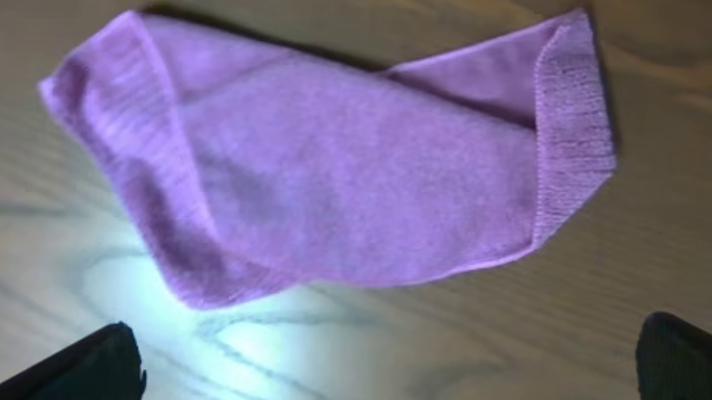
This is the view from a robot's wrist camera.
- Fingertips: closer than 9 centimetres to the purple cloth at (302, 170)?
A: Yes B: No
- B: No
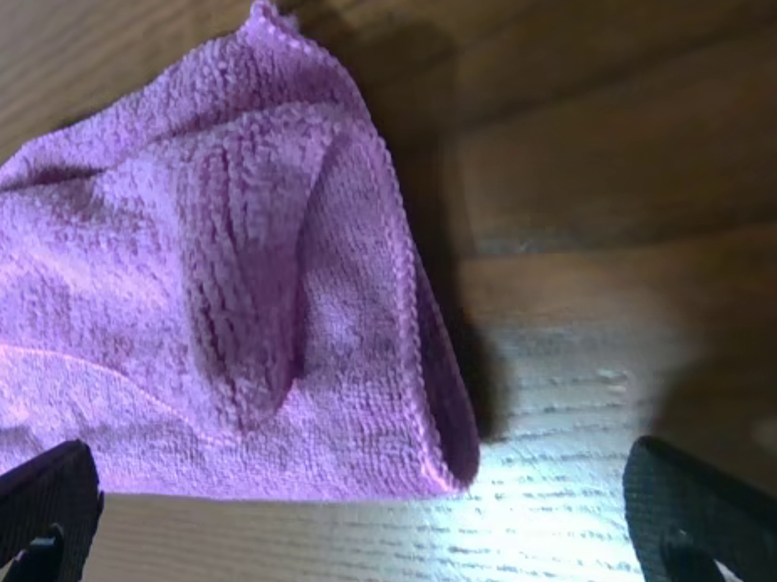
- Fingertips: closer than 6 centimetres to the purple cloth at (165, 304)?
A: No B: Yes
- A: No
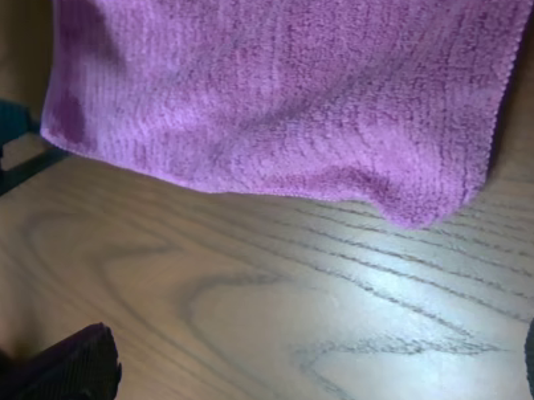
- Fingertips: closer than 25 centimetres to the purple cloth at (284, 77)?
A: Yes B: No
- A: Yes
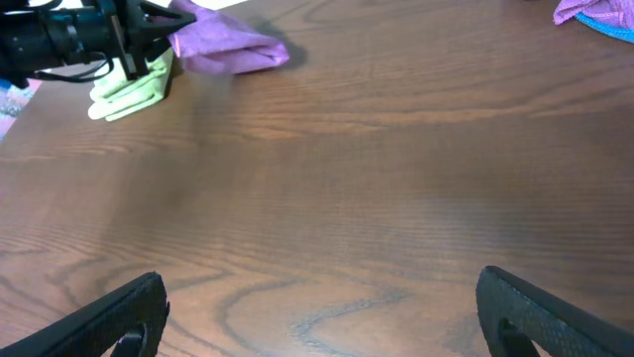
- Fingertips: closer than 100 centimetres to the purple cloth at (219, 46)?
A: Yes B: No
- A: Yes
